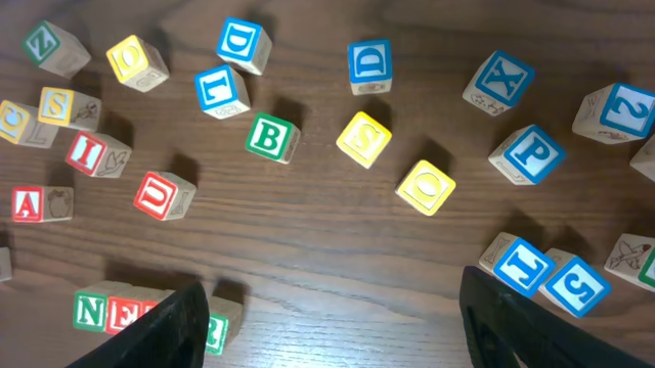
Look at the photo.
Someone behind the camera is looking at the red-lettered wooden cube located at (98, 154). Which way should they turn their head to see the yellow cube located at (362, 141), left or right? Right
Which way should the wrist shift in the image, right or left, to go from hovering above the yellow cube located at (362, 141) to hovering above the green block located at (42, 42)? Left
